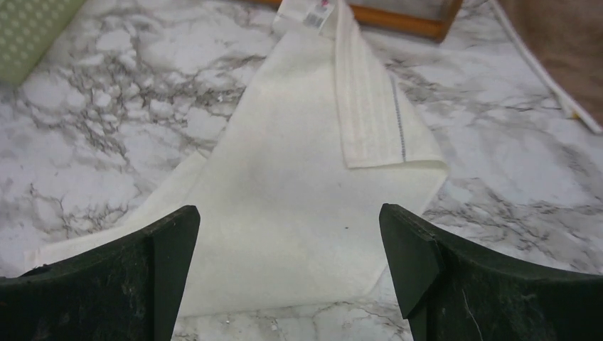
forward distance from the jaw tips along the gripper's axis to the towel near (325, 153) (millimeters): 179
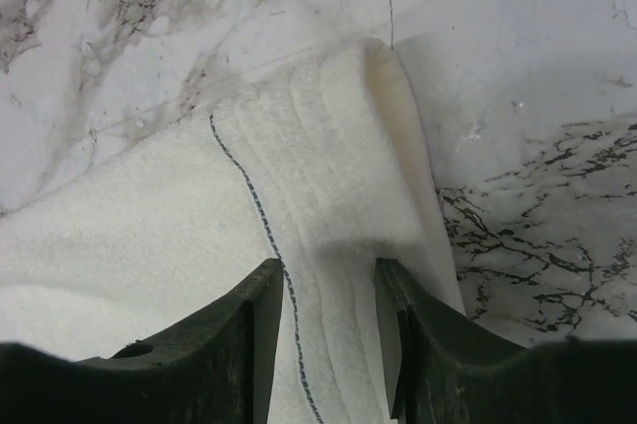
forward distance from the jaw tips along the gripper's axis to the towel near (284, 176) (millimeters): 30
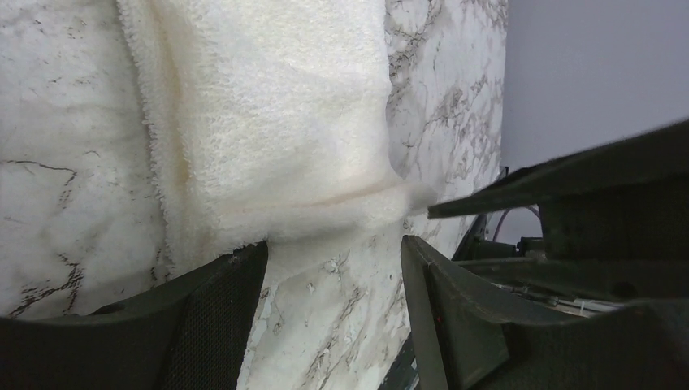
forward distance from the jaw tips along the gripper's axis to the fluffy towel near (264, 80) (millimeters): 38
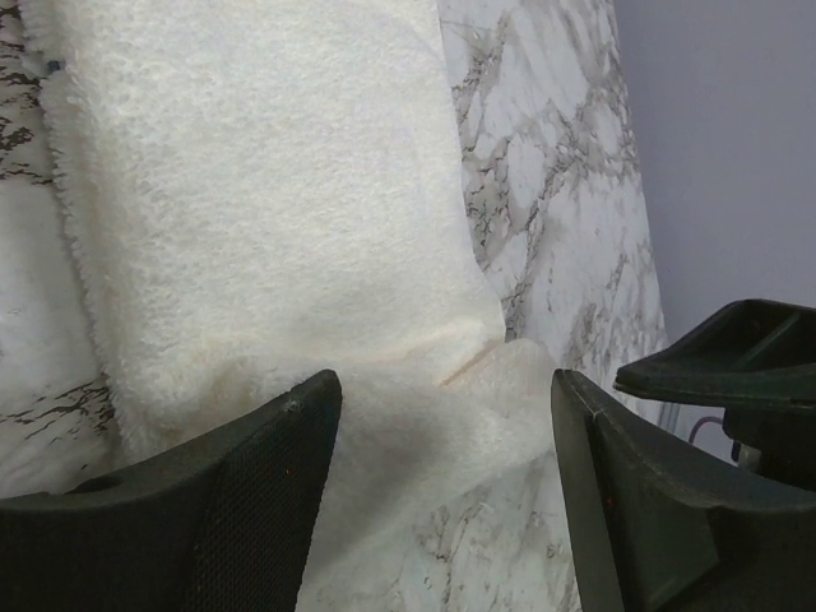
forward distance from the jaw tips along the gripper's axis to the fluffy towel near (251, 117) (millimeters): 45
